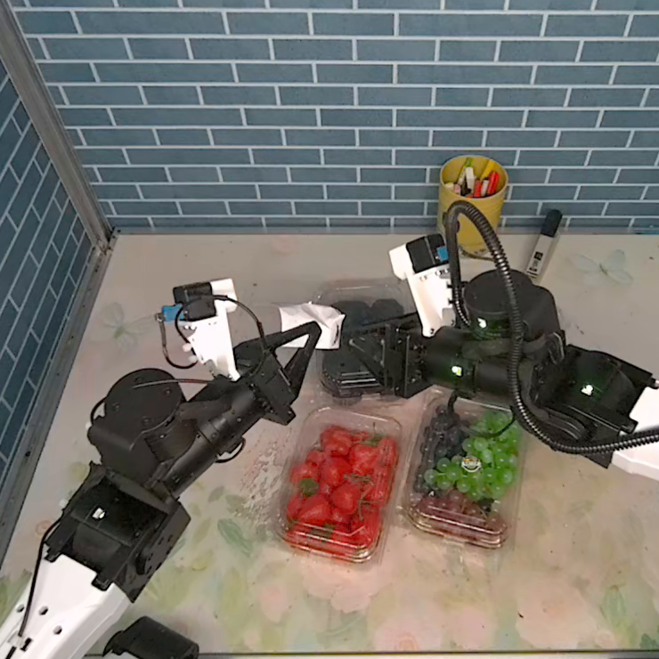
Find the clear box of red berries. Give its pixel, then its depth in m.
(344, 468), 0.871 m
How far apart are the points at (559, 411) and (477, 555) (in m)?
0.422
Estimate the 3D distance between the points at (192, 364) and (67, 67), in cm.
67.2
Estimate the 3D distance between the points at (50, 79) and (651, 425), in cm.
100.2
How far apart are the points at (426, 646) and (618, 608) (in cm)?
24.7
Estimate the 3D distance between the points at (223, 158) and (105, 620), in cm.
81.0
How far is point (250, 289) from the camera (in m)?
1.150
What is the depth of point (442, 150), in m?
1.136
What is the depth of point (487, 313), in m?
0.517
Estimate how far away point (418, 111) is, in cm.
107.1
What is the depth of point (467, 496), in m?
0.853
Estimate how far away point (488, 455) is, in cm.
85.9
